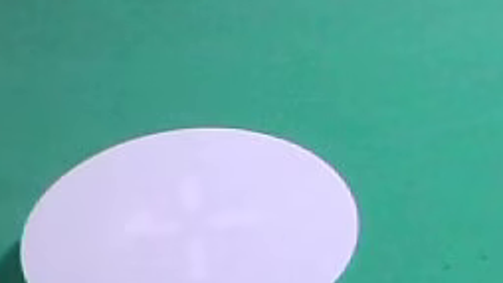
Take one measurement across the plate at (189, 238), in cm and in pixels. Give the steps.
Actual span: about 12.1 cm
Opposite edges: (20, 239), (357, 239)
Span in pixels = 357 - 20 = 337 px
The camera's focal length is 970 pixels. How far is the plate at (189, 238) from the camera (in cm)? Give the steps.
Depth = focal length * actual span / span in pixels = 970 * 12.1 / 337 = 34.8 cm
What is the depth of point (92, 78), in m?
0.464
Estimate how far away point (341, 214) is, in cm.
35.4
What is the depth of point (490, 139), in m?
0.382
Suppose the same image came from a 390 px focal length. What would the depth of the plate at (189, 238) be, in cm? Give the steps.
Depth = focal length * actual span / span in pixels = 390 * 12.1 / 337 = 14.0 cm
